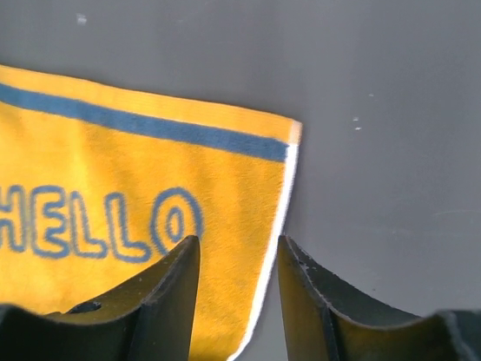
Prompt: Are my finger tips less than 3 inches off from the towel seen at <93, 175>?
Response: No

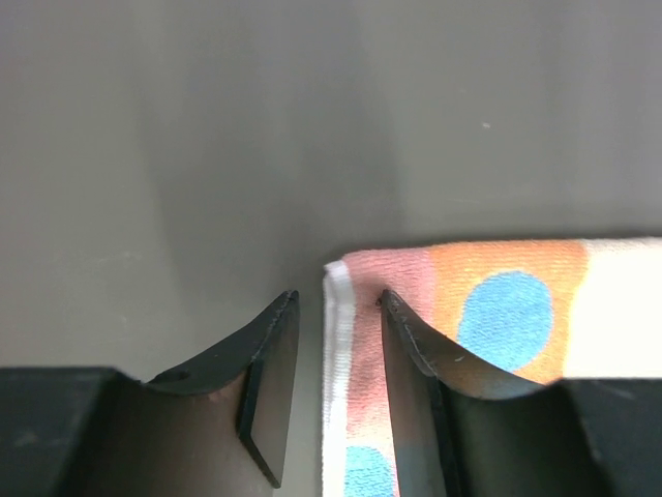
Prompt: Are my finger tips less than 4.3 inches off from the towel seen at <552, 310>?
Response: Yes

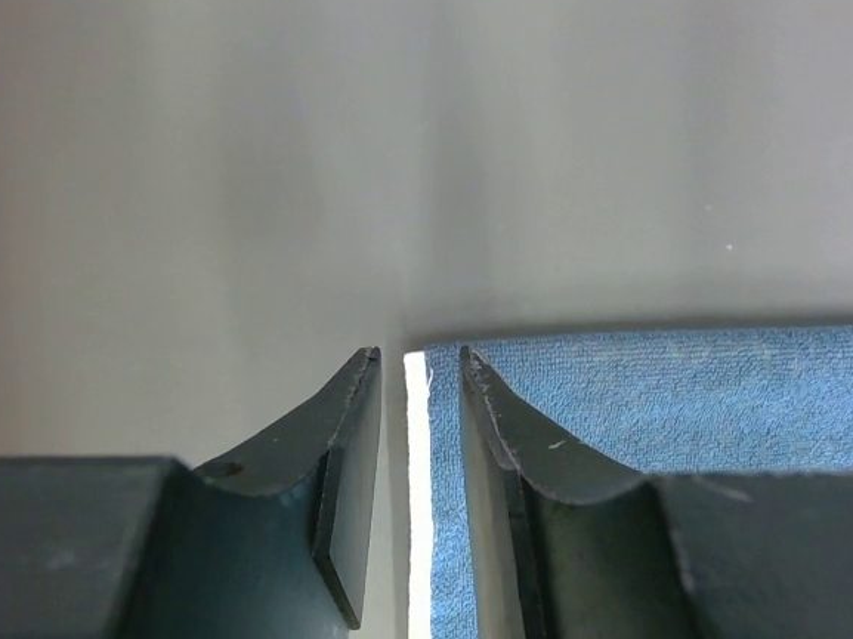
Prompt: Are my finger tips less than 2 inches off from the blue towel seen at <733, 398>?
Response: No

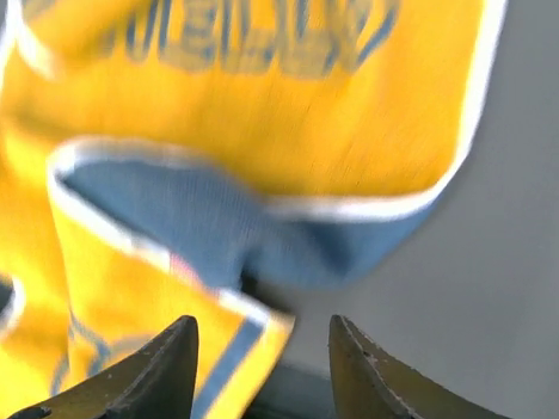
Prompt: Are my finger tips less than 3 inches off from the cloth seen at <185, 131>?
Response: No

